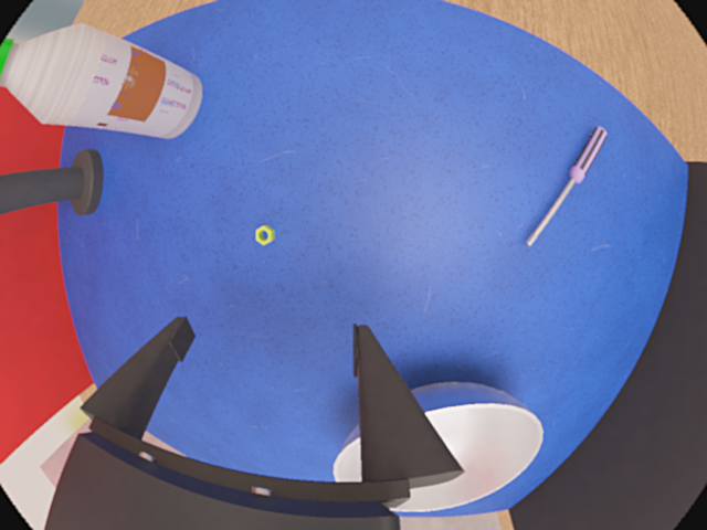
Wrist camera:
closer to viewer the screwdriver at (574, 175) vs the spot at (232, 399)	The screwdriver at (574, 175)
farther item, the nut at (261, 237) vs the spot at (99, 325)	The spot at (99, 325)
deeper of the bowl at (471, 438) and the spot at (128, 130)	The bowl at (471, 438)
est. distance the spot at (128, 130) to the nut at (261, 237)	6.0 inches
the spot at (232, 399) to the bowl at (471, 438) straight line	10.8 inches
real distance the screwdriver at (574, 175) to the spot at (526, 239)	2.8 inches
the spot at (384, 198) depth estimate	7.1 inches
